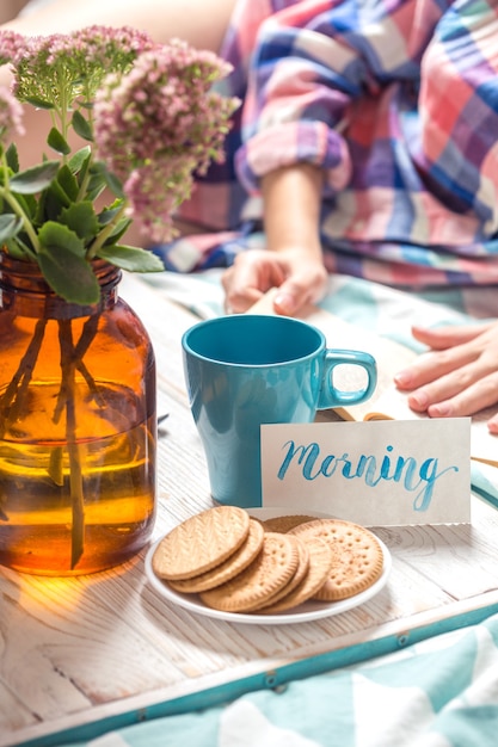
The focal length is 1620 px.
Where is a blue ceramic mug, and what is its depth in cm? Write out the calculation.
Pixel: (258, 390)
Opposite edges: (210, 488), (308, 326)
Span in the image = √((308 − 210)² + (488 − 326)²) = 189 px
True span ≈ 11.9 cm
Distance from the camera = focal length × true span / span in the image = 1620 × 11.9 / 189 = 102.0 cm
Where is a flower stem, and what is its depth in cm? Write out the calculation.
Pixel: (73, 442)
Opposite edges: (66, 320), (73, 568)
Span in the image = √((73 − 66)² + (568 − 320)²) = 248 px
True span ≈ 14.0 cm
Distance from the camera = focal length × true span / span in the image = 1620 × 14.0 / 248 = 91.5 cm
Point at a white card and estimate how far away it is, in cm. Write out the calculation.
Pixel: (372, 470)
Opposite edges: (262, 465), (469, 473)
Span in the image = √((469 − 262)² + (473 − 465)²) = 207 px
True span ≈ 13.1 cm
Distance from the camera = focal length × true span / span in the image = 1620 × 13.1 / 207 = 102.5 cm
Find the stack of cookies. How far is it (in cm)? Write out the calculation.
Pixel: (266, 561)
Opposite edges: (152, 559), (381, 561)
Span in the image = √((381 − 152)² + (561 − 559)²) = 229 px
True span ≈ 13.1 cm
Distance from the camera = focal length × true span / span in the image = 1620 × 13.1 / 229 = 92.7 cm
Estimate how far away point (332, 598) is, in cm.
92.1
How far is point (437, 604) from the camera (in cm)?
94.4
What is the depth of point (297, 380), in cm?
99.2
